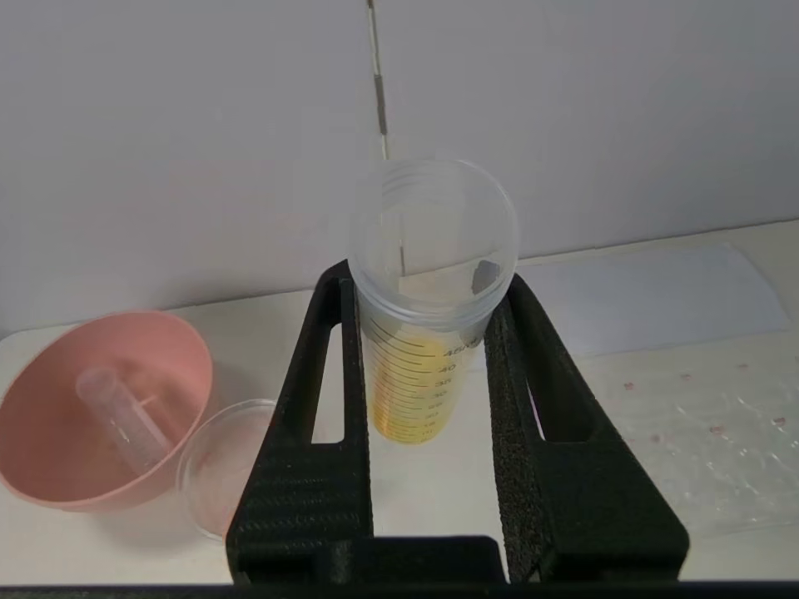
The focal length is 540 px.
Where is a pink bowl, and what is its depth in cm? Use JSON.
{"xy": [62, 468], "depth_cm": 38.4}
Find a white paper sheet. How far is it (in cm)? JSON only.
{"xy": [653, 298], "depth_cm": 45.9}
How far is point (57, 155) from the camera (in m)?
0.373
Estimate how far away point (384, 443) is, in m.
0.402
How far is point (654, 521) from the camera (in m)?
0.067
